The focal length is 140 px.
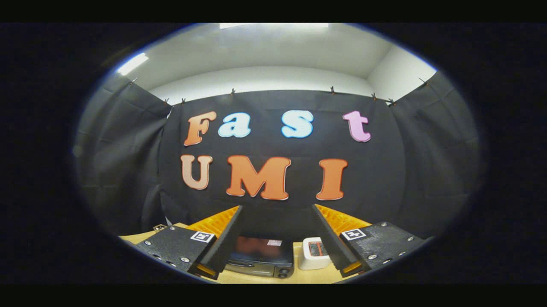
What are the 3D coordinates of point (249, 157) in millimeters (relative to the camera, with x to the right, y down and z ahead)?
(-170, -14, 856)

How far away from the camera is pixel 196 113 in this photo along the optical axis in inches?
38.86

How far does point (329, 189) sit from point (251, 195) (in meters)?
0.476

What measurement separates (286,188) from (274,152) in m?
0.263

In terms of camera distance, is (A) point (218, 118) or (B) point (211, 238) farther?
(A) point (218, 118)

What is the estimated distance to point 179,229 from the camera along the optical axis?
0.069m

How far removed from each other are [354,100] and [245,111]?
2.833 ft

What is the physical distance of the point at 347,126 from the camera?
85.6 centimetres

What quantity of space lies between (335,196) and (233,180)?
635 millimetres

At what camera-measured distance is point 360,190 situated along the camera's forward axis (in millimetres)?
769

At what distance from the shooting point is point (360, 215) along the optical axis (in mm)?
737

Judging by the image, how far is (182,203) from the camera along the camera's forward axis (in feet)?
2.900

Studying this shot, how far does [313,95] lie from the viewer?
0.928m

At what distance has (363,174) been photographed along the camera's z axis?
30.99 inches

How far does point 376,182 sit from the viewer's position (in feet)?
2.526

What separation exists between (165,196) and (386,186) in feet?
5.851

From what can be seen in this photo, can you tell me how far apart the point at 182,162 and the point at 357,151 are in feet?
4.209

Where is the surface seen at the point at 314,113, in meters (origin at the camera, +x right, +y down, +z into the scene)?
(0.253, -0.356, 0.886)

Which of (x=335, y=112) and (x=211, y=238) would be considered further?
(x=335, y=112)

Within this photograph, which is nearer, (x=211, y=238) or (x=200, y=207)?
(x=211, y=238)

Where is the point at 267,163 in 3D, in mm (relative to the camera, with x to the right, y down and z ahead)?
(-56, 27, 836)
